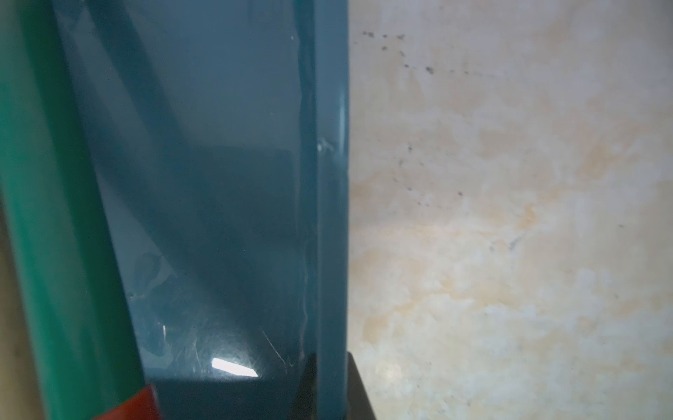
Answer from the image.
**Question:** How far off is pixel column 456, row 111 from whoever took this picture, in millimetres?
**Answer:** 135 mm

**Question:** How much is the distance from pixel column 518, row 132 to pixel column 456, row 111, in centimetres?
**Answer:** 3.8 cm

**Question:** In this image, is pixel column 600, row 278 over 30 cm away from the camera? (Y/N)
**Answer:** N

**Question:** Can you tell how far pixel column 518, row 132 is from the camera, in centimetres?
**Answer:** 13.7 cm

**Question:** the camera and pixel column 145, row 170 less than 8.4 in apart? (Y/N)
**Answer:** Y

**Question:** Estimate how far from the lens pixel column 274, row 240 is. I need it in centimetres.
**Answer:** 13.6 cm

